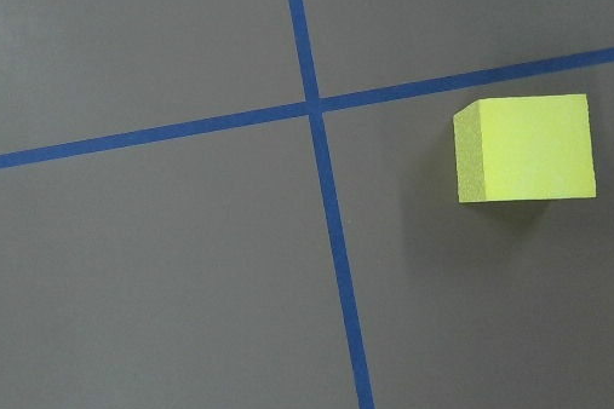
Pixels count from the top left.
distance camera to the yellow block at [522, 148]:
12.8 inches
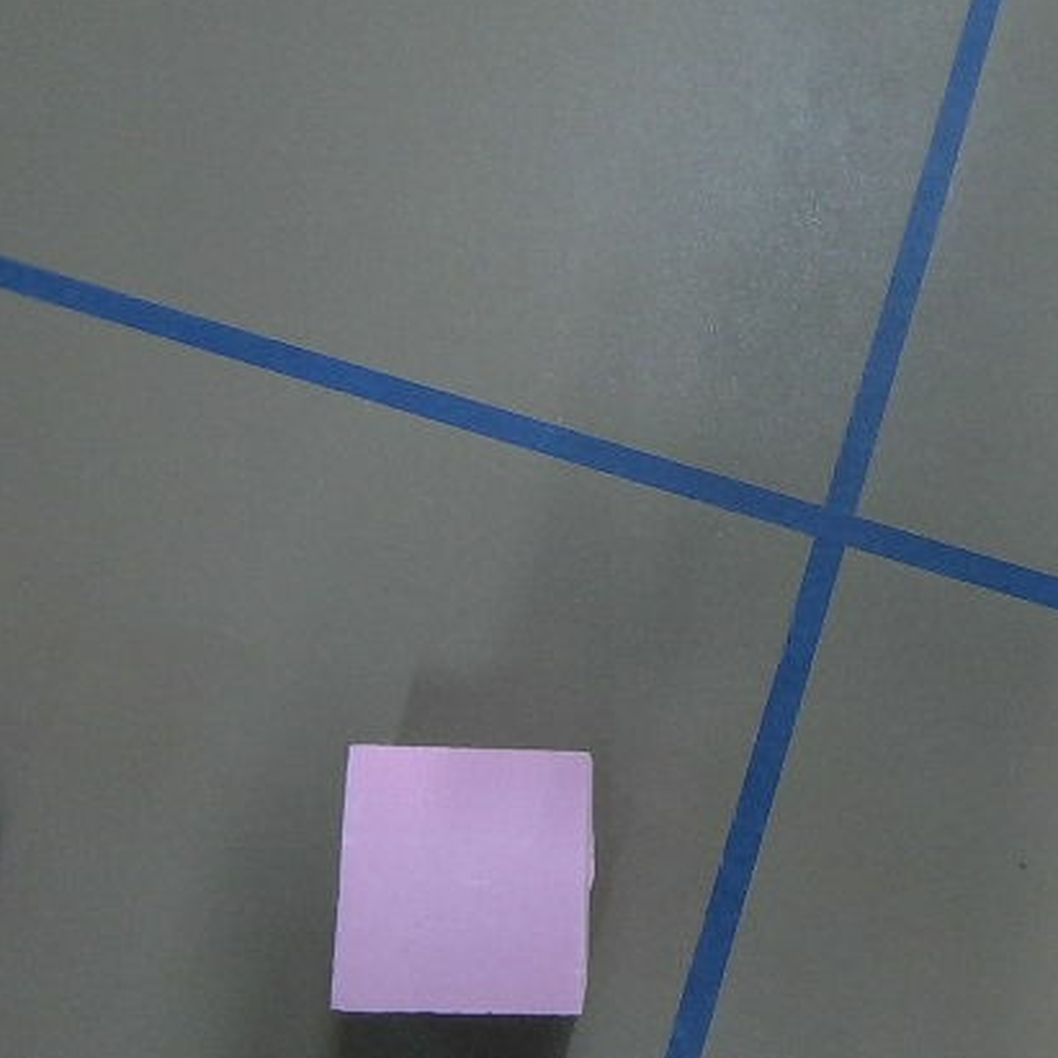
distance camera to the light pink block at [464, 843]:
11.5 inches
